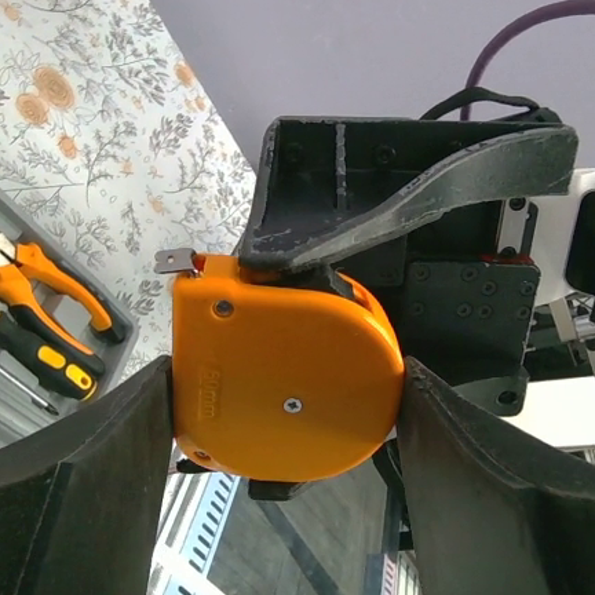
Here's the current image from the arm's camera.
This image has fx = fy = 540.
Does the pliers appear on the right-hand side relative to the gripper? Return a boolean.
false
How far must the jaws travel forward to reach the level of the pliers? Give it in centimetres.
16.8
